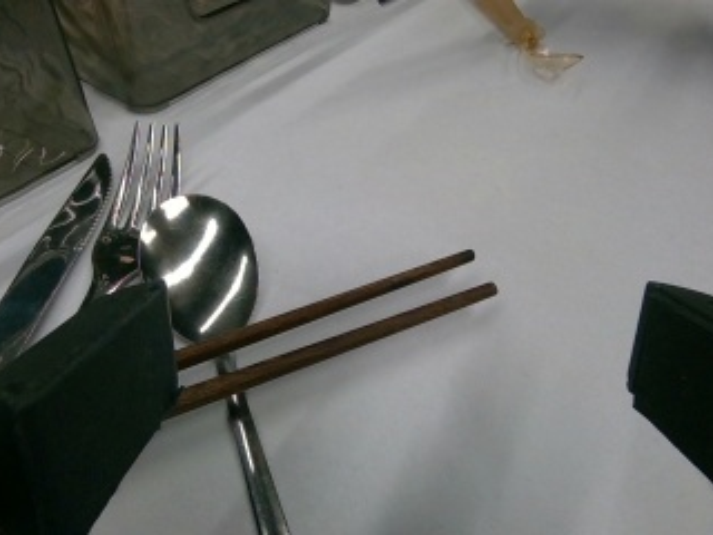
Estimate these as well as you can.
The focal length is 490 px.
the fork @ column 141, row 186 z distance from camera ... 18.9cm.
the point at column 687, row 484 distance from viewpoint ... 13.7cm.
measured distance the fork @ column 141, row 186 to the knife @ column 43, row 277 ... 5.2cm.
